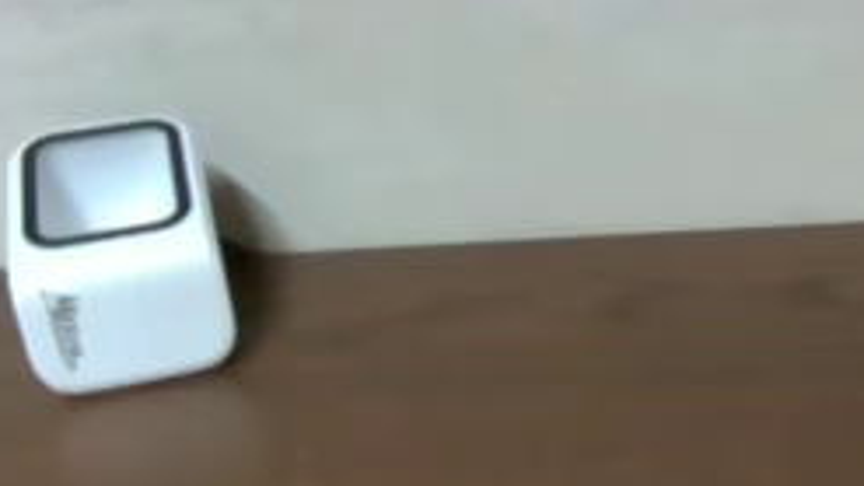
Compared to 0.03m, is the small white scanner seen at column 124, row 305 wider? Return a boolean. True
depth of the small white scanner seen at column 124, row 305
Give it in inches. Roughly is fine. 19in, roughly.
